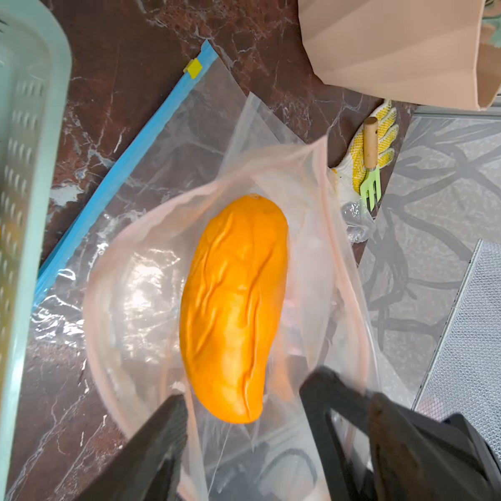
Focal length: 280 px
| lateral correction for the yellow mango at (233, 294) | left |
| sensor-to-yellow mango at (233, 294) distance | 0.161 m |
